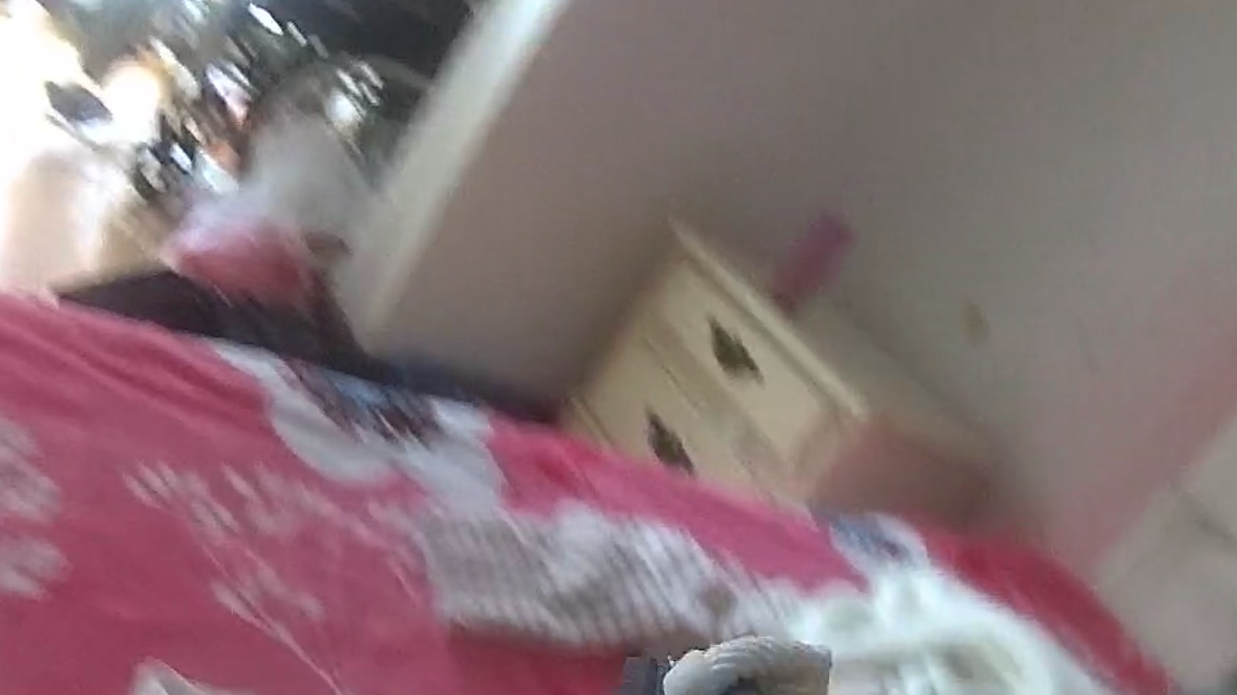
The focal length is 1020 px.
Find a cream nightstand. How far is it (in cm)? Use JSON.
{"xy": [737, 392], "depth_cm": 149.5}
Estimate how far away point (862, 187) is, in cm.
188.1
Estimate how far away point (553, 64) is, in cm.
152.6
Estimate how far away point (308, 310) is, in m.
1.672
